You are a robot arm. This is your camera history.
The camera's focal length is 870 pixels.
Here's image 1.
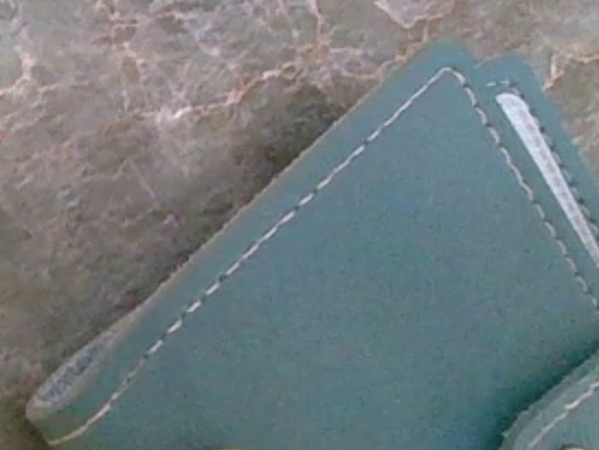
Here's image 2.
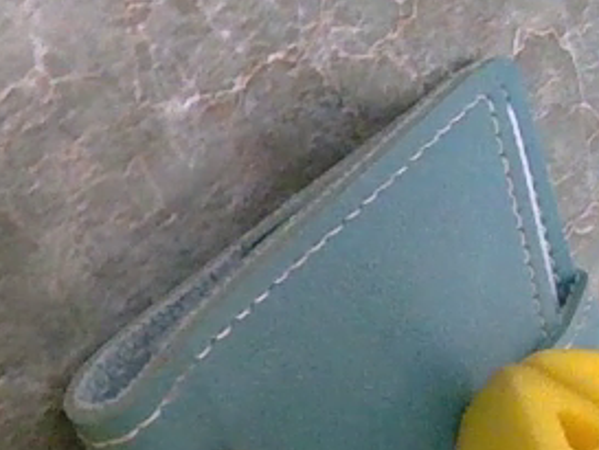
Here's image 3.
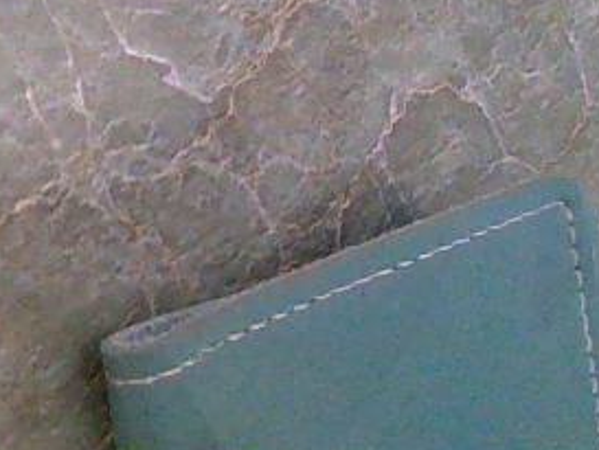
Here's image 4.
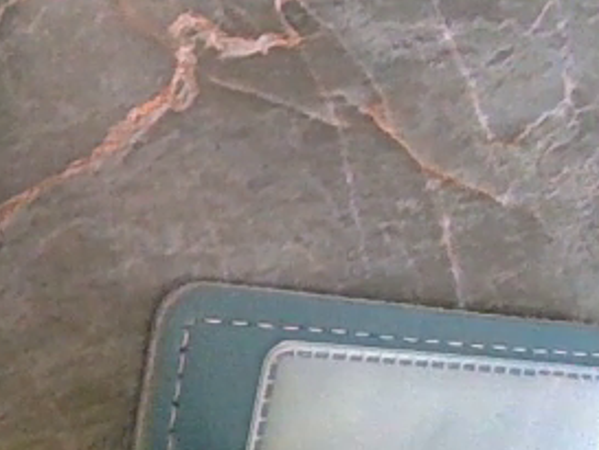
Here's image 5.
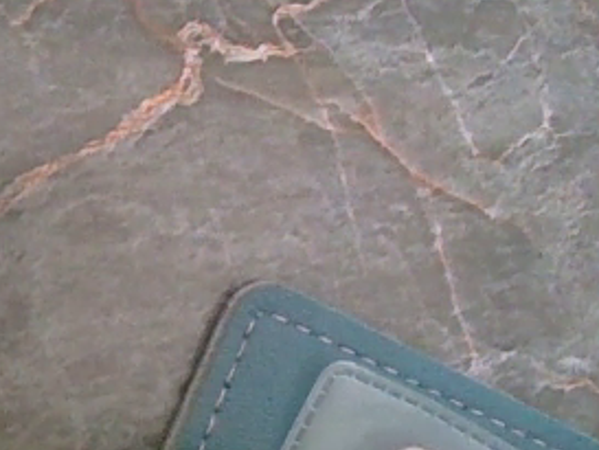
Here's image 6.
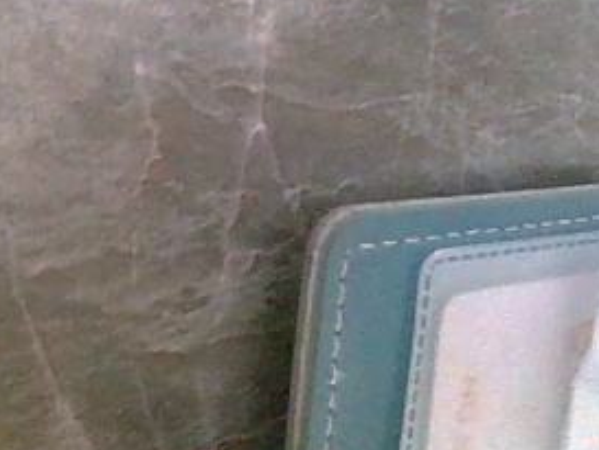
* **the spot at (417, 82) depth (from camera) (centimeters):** 10.2
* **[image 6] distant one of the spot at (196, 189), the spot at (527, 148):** spot at (527, 148)
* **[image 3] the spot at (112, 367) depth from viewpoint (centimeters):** 8.5
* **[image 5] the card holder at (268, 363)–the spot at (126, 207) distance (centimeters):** 2.4
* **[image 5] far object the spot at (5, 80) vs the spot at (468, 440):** spot at (468, 440)
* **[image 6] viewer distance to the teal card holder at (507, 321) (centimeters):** 11.5
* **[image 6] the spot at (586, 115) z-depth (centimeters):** 11.8
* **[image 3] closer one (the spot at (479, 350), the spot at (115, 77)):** spot at (115, 77)
